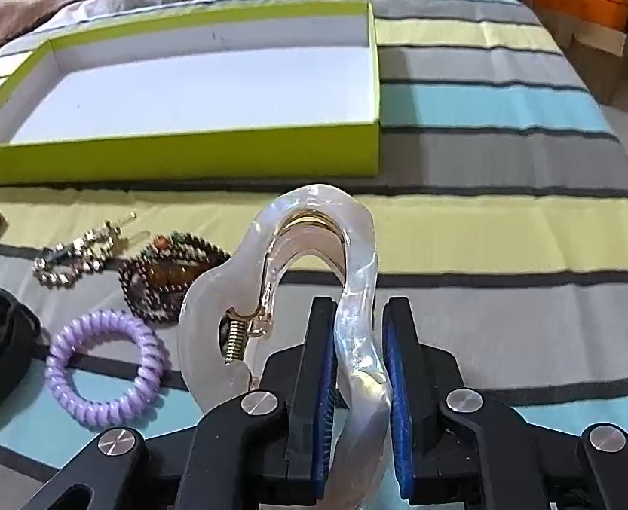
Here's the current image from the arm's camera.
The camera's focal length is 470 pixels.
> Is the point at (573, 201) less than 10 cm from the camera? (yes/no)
no
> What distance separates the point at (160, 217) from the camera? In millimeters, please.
The camera is 222 mm from the point at (160, 217).
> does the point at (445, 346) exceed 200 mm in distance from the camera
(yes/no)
no
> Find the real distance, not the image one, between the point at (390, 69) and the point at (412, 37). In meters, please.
About 0.055 m, straight-line.
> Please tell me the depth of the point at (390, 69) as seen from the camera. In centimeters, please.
Close to 28.8 cm.
